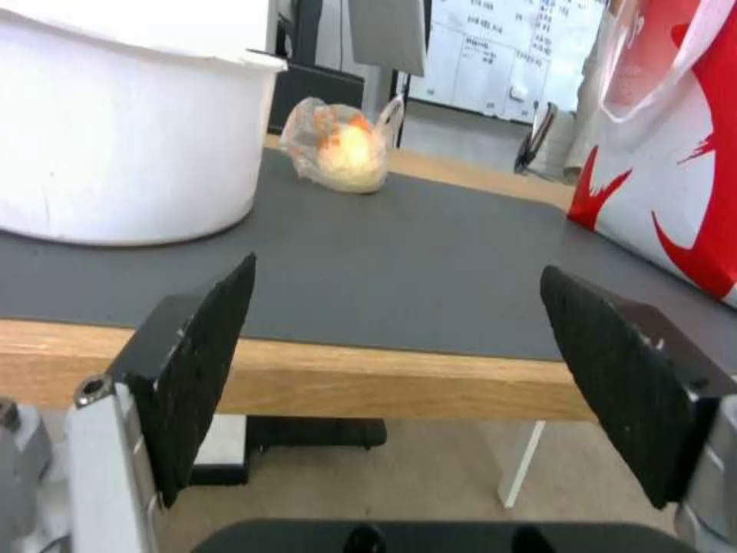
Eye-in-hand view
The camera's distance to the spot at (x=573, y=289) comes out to 11.1 centimetres.
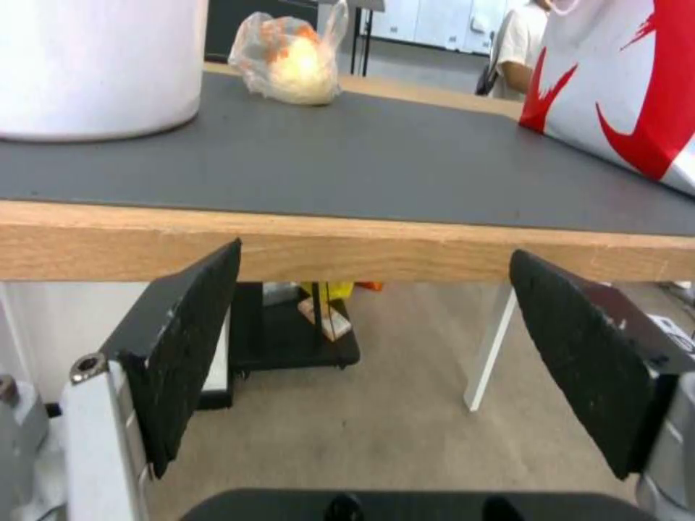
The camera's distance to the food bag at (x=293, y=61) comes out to 38.7 centimetres.
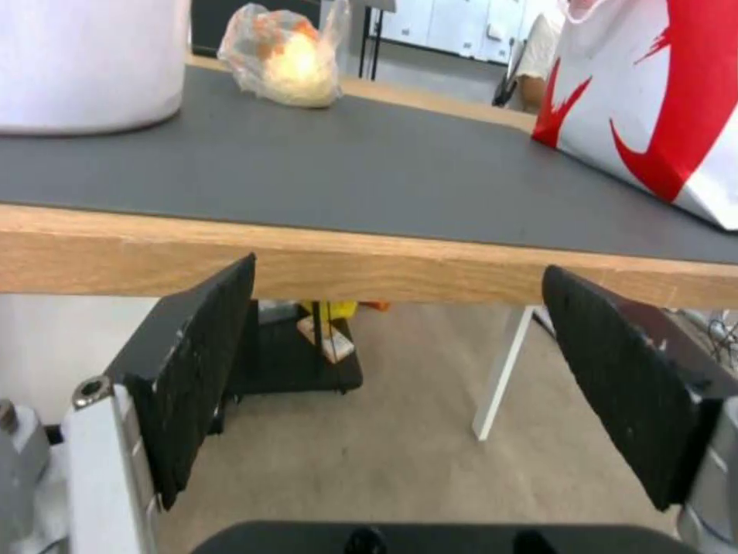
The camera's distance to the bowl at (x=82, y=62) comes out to 20.1 centimetres.
